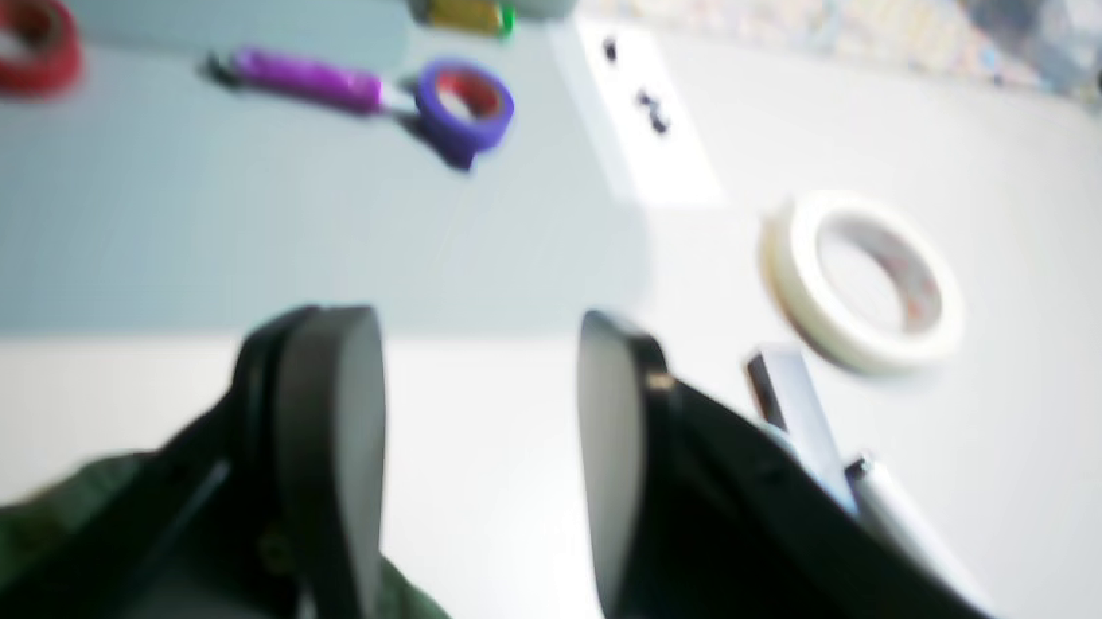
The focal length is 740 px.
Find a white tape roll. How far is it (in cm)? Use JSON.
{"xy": [828, 211], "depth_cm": 43.3}
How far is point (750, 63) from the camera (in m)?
0.518
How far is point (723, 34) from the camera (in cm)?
52.2
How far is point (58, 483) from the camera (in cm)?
25.6
